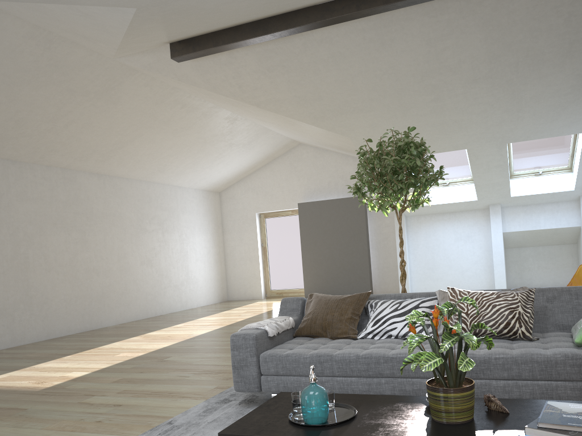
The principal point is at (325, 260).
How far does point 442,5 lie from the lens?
5307mm

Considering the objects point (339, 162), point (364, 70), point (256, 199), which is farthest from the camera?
point (256, 199)

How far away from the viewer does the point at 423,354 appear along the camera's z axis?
2.03 m

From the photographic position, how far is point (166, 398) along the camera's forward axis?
12.9 ft

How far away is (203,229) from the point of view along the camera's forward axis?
12.1m

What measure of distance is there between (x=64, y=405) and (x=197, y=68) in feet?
14.5

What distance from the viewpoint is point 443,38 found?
226 inches

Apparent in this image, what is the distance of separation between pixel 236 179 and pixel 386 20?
24.8 ft

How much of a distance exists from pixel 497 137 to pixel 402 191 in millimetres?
4256

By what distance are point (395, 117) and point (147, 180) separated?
558 cm

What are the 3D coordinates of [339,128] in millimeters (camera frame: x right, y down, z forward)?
(196, -1968, 7525)

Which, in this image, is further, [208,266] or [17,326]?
[208,266]

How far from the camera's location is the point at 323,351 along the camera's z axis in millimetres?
3208

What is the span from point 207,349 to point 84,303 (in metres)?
3.84

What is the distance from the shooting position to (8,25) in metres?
5.22

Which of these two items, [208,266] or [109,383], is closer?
[109,383]

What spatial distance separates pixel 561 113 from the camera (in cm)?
689

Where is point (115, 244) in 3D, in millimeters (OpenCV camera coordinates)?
(-3918, -277, 9400)

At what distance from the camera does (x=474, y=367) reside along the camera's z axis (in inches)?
111

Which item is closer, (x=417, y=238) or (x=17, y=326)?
(x=17, y=326)

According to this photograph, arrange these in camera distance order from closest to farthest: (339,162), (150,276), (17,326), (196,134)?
(17,326) < (196,134) < (150,276) < (339,162)

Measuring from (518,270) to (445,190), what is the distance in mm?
2413

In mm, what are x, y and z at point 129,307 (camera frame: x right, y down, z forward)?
(-3744, 910, 9633)
